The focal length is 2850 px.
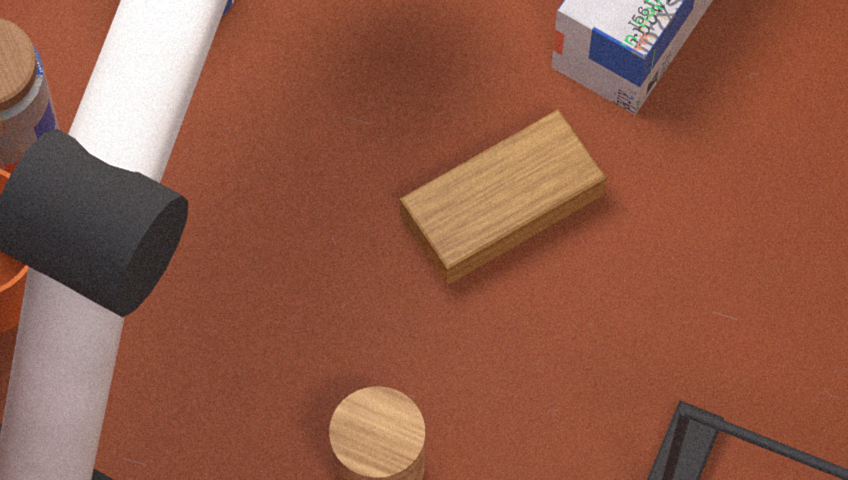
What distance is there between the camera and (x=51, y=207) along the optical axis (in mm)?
1455

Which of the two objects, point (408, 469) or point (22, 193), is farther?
point (408, 469)

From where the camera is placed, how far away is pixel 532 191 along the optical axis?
1.816m

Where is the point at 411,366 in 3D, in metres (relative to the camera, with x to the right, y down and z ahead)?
(-0.008, 0.080, 1.802)

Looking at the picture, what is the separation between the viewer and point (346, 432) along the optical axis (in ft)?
5.635

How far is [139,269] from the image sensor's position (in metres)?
1.470

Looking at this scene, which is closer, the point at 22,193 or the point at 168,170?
the point at 22,193

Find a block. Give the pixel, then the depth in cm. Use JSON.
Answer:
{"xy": [502, 197], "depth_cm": 181.4}

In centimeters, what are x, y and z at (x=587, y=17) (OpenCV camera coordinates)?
(10.4, -14.1, 180.6)

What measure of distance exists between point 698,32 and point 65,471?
557mm

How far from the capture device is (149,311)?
71.47 inches

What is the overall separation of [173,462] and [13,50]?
275mm

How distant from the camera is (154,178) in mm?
1494

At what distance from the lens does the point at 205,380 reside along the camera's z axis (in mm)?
1797

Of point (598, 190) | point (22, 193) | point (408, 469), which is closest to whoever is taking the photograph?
point (22, 193)

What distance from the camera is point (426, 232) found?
71.03 inches

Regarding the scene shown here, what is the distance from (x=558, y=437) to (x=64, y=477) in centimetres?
34.2

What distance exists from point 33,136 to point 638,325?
1.313 feet
